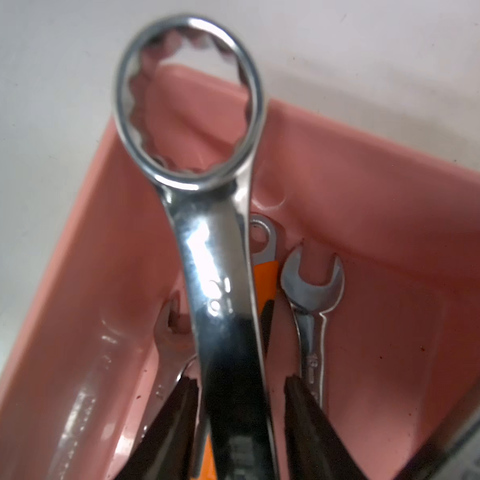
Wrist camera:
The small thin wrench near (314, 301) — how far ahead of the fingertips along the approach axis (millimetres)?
~49 mm.

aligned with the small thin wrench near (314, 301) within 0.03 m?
No.

